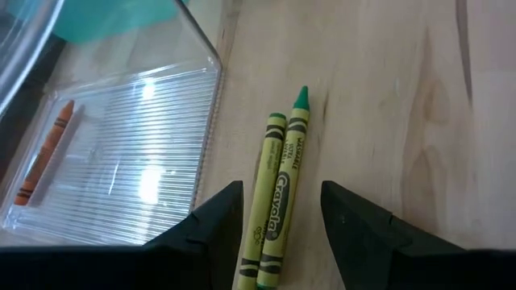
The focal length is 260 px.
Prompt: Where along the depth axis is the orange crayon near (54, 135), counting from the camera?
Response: 21.9 cm

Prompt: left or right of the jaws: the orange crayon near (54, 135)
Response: left

